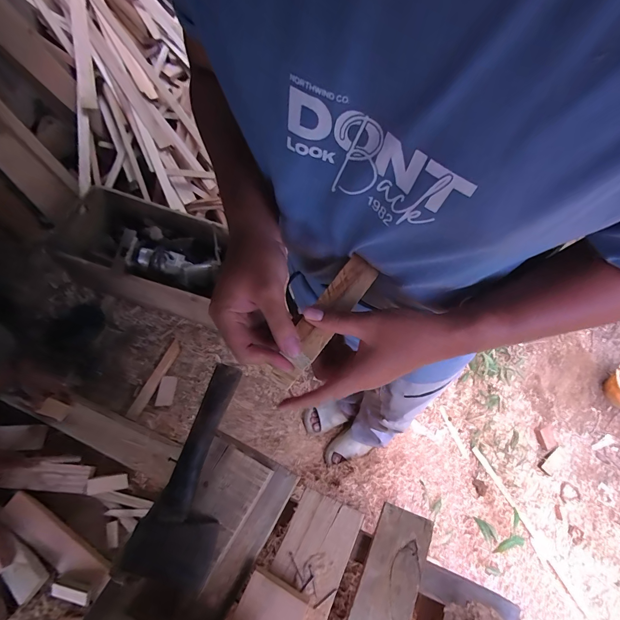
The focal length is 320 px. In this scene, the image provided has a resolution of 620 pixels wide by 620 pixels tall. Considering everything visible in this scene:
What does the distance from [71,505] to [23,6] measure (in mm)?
2054

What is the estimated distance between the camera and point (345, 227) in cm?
31.2

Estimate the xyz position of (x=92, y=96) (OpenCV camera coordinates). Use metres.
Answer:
(-0.881, -0.867, 1.447)

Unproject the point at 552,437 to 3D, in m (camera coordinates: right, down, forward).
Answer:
(1.168, 0.614, 1.429)

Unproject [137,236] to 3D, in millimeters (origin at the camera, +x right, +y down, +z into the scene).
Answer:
(-578, -244, 1155)

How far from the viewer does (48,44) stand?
159.4 cm

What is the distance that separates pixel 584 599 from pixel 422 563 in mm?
1507

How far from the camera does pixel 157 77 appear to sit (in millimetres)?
1553

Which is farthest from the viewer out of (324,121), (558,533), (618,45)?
(558,533)

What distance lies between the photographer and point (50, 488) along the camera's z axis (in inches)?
42.03

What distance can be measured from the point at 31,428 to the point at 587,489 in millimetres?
2286

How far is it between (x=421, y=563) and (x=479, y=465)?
44.68 inches

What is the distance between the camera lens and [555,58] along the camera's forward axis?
0.154 metres

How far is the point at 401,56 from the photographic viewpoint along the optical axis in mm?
183

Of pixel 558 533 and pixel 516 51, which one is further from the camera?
pixel 558 533

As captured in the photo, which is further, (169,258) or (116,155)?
(116,155)

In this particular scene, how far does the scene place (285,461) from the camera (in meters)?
1.102

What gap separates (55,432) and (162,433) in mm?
377

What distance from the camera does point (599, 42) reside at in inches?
5.71

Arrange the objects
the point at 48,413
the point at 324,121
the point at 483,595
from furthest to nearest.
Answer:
the point at 48,413 > the point at 483,595 > the point at 324,121

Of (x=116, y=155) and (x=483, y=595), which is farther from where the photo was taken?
(x=116, y=155)

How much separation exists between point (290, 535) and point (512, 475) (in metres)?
1.348

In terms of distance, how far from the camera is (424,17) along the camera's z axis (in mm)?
167
